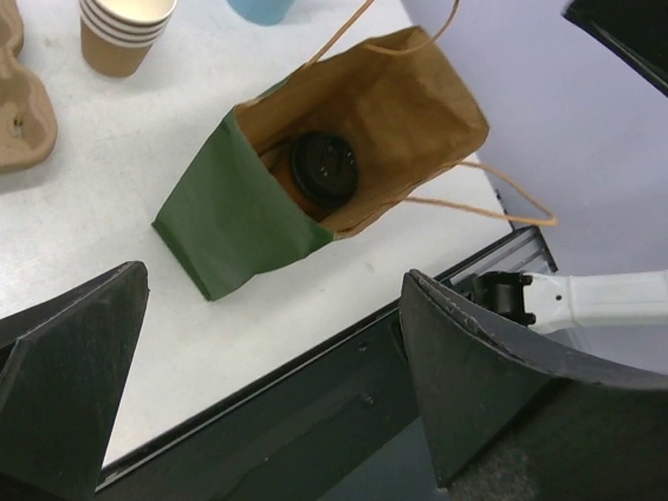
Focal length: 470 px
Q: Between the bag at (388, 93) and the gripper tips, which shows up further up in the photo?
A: The bag at (388, 93) is further up in the photo.
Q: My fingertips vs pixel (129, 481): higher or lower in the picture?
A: In the picture, the fingertips appear higher than pixel (129, 481).
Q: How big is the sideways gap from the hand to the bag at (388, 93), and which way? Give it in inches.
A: That's 3.9 in right.
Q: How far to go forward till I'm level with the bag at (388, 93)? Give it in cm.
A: Roughly 30.7 cm ahead of the tips.
